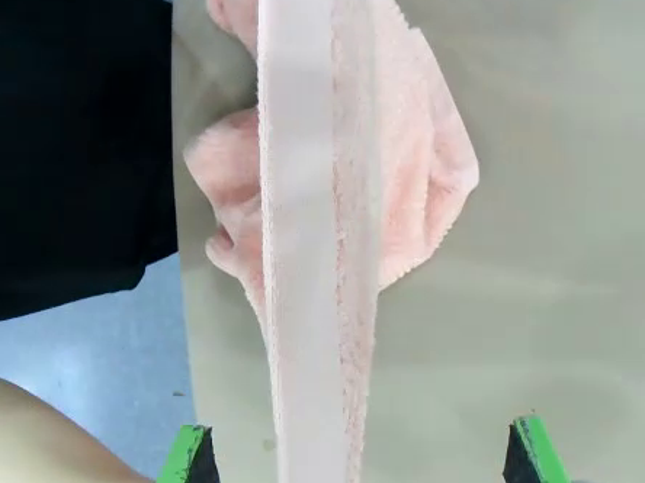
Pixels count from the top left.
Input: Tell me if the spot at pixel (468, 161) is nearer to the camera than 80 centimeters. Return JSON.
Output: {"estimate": true}
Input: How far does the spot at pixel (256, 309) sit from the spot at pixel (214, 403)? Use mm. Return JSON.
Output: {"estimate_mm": 147}
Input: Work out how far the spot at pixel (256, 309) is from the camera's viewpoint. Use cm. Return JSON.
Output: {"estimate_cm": 57.8}
